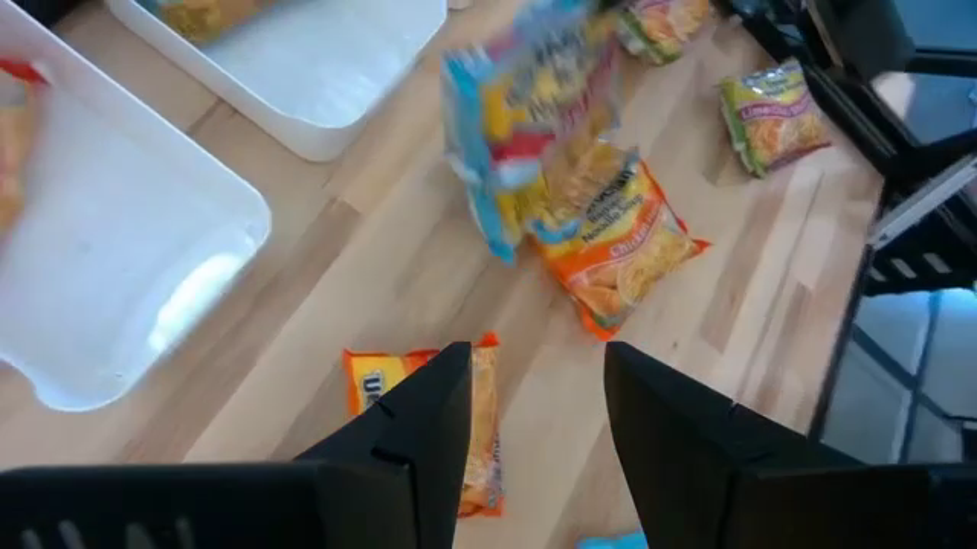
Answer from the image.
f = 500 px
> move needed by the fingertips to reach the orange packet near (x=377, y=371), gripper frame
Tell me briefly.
It needs 8.7 cm left, 11.4 cm down and 19.0 cm forward.
